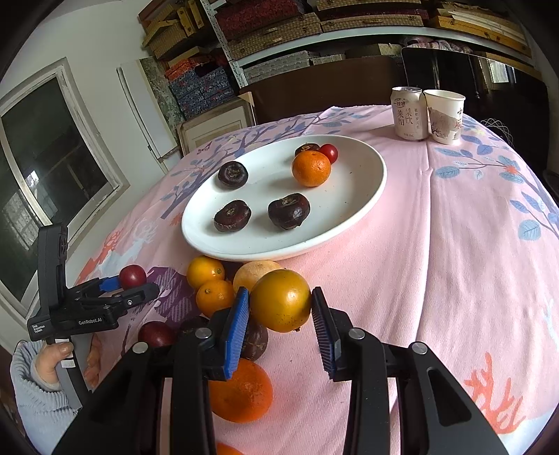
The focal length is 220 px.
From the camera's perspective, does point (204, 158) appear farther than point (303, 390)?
Yes

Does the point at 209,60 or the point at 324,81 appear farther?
the point at 209,60

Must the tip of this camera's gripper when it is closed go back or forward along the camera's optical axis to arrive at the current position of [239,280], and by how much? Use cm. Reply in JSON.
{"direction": "forward", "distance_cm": 2.3}

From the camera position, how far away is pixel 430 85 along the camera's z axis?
60.9 cm

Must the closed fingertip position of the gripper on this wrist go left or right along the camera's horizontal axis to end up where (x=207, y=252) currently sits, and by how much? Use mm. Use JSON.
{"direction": "left", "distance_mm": 67}

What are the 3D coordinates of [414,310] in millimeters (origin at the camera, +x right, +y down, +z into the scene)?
(94, 50, 124)

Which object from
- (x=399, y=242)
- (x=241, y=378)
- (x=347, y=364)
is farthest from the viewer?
(x=399, y=242)

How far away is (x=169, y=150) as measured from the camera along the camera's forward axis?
135.4 cm

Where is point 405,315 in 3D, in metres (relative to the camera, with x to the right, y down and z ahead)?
(0.086, 0.053, 0.124)

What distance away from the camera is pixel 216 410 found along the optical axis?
0.093 metres

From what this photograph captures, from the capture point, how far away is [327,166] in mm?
237

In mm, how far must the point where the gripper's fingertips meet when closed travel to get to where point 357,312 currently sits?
58

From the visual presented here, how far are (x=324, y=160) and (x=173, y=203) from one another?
1.035 feet

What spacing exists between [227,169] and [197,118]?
127.8 cm

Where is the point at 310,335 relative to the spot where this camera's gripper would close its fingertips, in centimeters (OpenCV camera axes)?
(2.0, 3.3, 1.4)

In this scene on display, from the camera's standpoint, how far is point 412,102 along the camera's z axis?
9.47 inches

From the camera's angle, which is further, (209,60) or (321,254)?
(209,60)

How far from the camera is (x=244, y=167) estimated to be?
1.030 feet

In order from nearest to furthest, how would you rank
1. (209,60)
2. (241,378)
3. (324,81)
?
1. (241,378)
2. (324,81)
3. (209,60)

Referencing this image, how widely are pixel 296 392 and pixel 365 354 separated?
0.270 ft

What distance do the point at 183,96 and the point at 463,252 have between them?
1.772m

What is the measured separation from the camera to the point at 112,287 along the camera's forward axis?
218mm

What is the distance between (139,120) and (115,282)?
142.0 cm

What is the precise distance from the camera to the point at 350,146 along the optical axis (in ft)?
0.896

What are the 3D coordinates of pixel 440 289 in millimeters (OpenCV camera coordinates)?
(118, 38, 125)

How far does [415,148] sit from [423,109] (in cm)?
7.5

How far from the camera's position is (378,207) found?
8.21 inches
